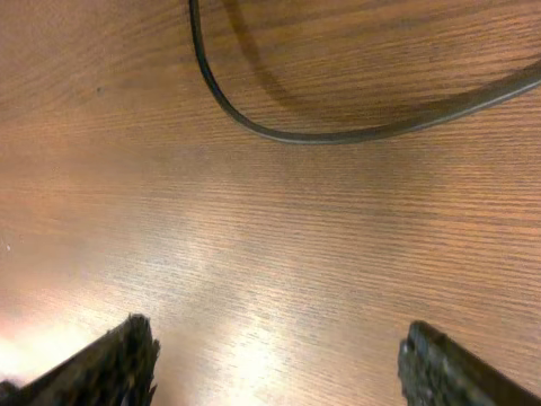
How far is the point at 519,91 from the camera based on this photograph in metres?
0.113

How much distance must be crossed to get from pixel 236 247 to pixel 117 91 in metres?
0.124

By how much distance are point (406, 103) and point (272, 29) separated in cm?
6.8

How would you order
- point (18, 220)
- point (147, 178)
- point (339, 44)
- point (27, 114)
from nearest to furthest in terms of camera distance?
point (339, 44), point (147, 178), point (27, 114), point (18, 220)

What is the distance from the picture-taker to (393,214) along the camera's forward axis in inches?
5.69

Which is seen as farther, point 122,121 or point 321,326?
point 122,121

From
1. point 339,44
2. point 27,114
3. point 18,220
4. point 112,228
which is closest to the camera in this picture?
point 339,44

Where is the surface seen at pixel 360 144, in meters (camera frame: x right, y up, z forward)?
(0.036, 0.023, 0.147)

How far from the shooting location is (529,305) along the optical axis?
0.405ft

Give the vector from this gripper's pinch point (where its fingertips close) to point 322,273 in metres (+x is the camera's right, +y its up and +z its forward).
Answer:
(0.022, 0.002, 0.074)

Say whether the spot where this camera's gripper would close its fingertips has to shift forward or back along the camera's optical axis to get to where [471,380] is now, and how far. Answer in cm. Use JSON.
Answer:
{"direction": "back", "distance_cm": 3.3}

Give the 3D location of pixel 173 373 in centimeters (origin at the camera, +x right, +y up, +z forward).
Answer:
(-6.8, -11.9, 25.7)

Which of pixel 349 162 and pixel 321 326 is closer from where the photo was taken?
pixel 349 162

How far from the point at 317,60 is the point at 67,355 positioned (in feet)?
1.177

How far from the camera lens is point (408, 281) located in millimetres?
147

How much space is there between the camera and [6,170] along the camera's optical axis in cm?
34.8

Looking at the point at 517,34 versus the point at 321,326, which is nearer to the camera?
the point at 517,34

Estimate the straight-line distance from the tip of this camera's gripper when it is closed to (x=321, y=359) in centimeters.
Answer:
9.8

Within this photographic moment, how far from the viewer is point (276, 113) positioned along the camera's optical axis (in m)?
0.166

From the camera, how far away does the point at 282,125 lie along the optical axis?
16.6 centimetres

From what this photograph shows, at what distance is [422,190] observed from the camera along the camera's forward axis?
5.37 inches

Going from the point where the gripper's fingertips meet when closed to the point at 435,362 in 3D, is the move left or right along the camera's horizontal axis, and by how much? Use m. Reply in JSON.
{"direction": "right", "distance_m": 0.032}

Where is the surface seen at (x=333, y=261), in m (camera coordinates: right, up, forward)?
(0.028, -0.026, 0.165)

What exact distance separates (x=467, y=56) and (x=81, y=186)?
261mm

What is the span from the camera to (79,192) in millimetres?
279

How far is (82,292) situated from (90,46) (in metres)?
0.194
